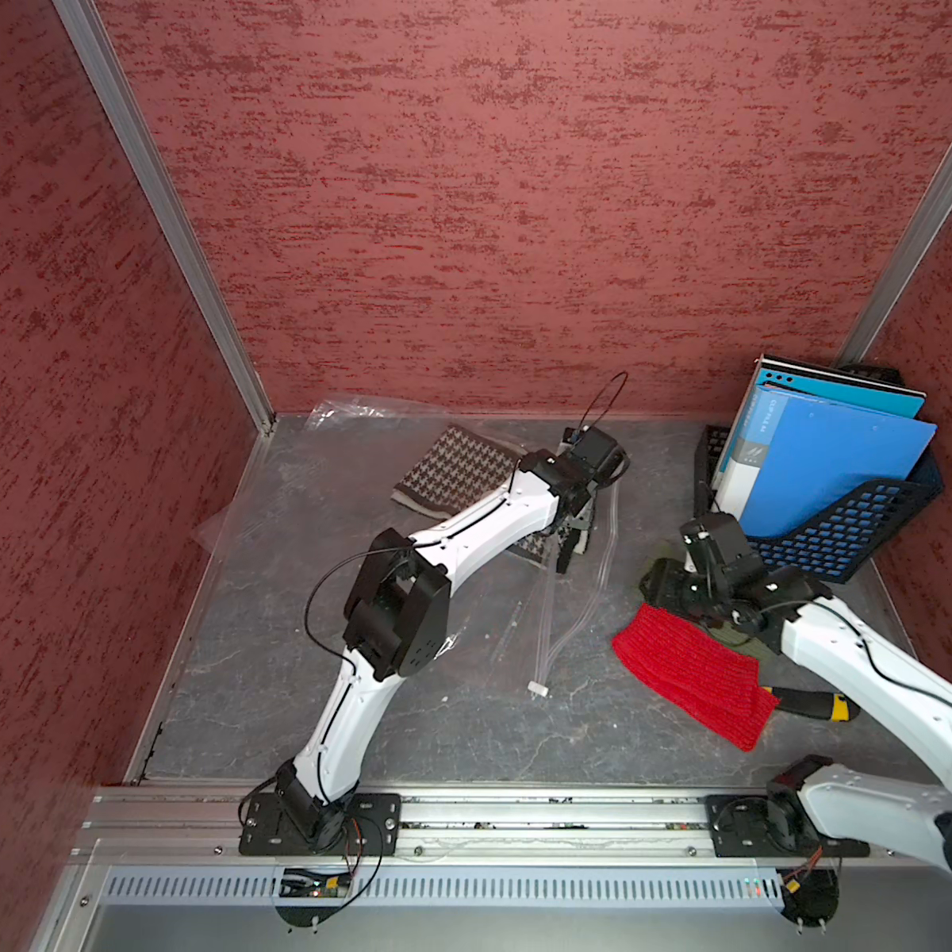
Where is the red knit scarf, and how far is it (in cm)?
(718, 685), 85.2 cm
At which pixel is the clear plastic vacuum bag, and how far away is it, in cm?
(358, 470), 112.0 cm
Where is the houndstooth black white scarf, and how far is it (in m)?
(461, 466), 1.118 m
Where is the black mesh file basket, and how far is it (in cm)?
(834, 547), 92.3 cm
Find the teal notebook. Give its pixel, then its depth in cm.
(801, 375), 87.4 cm
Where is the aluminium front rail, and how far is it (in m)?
(442, 829), 0.763 m
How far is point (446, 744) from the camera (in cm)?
82.3
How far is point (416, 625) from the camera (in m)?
0.54
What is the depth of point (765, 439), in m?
0.88
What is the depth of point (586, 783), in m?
0.79
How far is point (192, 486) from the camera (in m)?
1.02
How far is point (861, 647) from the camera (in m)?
0.51
